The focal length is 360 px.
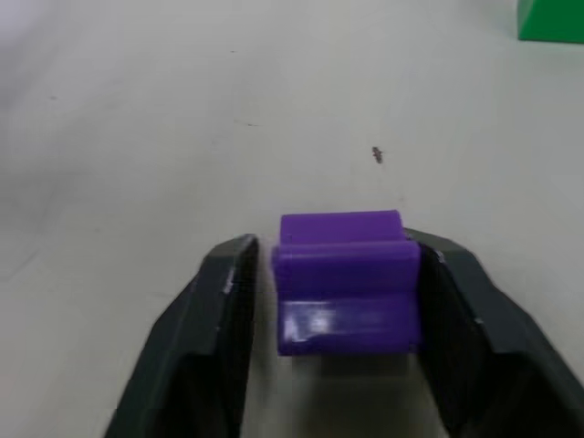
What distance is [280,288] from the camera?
0.257ft

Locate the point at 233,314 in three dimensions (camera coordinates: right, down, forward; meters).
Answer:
(-0.012, 0.019, 0.071)

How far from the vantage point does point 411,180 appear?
11.5 cm

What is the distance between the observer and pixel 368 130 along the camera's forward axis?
128mm

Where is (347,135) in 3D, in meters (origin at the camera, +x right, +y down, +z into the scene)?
(0.020, -0.029, 0.128)

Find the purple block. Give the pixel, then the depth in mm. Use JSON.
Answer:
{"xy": [346, 278], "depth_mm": 76}

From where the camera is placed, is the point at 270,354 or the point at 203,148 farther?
the point at 203,148

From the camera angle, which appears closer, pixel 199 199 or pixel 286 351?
pixel 286 351

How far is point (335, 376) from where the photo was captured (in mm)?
86

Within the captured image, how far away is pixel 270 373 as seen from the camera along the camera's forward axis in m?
0.087

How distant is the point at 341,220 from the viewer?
8.4 cm

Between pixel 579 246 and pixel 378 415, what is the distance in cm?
7.3

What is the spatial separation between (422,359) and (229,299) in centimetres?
4.7

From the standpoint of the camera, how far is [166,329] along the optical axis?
6.3 cm

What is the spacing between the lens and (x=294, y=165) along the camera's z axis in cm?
12.2

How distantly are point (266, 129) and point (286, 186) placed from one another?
0.029m

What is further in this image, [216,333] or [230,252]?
[230,252]

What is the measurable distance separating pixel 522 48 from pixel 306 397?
163mm
